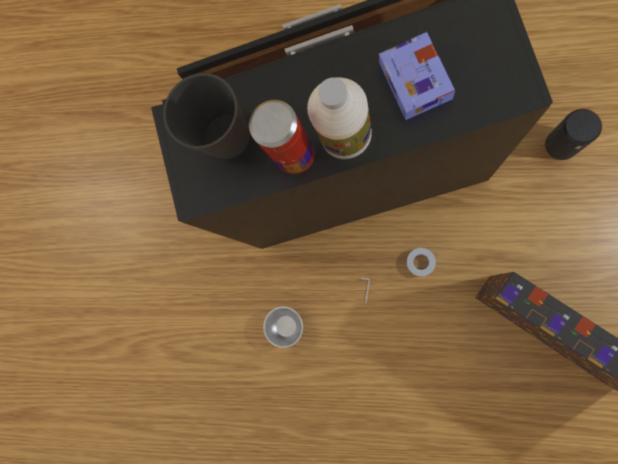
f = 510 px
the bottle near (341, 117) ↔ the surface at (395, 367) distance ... 64.8 centimetres
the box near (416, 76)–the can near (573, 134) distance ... 44.6 centimetres
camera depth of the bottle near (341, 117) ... 55.4 centimetres
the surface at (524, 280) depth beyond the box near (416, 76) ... 18.3 centimetres
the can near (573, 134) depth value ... 92.2 centimetres
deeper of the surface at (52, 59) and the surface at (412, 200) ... the surface at (52, 59)
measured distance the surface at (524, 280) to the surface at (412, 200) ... 29.4 centimetres
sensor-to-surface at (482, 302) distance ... 103.0 centimetres
